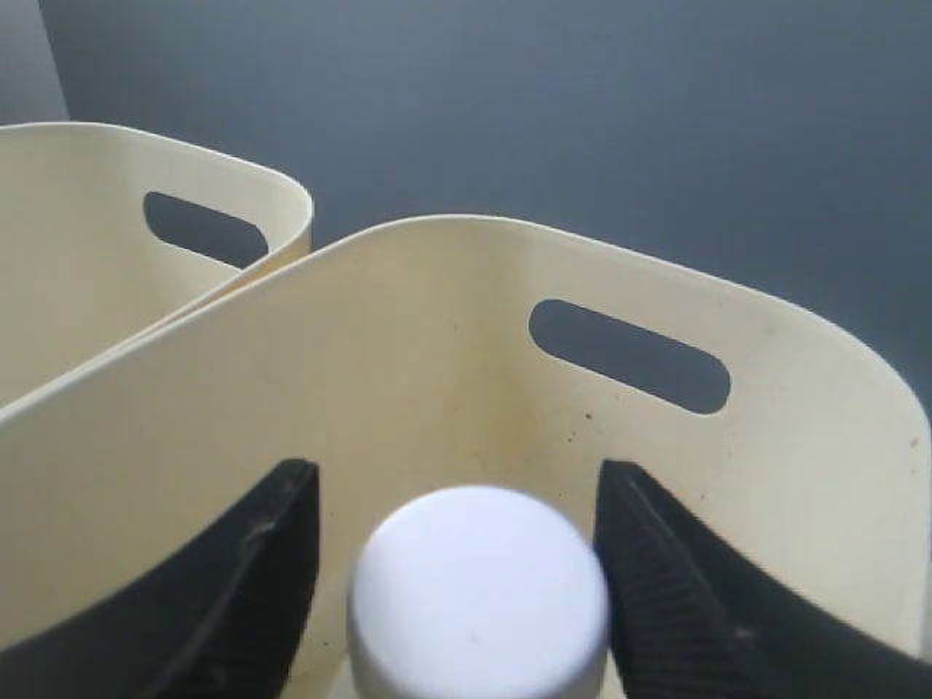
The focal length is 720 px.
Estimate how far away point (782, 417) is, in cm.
21.8
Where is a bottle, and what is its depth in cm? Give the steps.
Position in the image: (476, 600)
Opposite edges: (350, 592), (606, 592)
Size in the image = 606 - 350 = 256 px
Actual size ≈ 3.7 cm
Distance = focal length · actual size / size in the image = 720 · 3.7 / 256 = 10.4 cm
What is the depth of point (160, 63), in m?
0.792
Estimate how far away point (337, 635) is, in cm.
26.8
